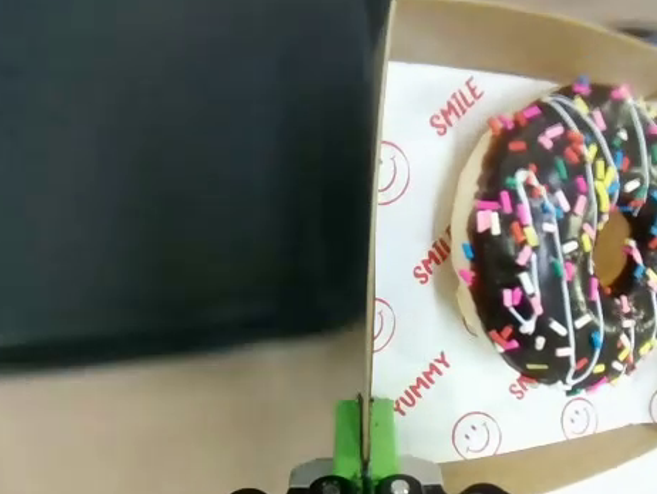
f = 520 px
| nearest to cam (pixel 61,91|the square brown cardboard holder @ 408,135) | the square brown cardboard holder @ 408,135 |
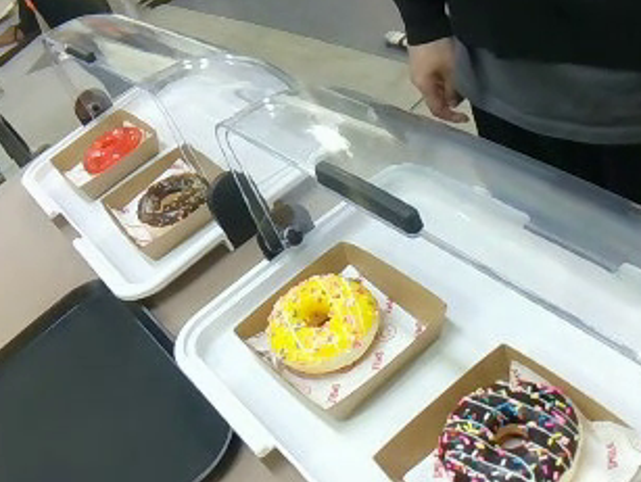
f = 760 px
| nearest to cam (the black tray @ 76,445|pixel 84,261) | the black tray @ 76,445 |
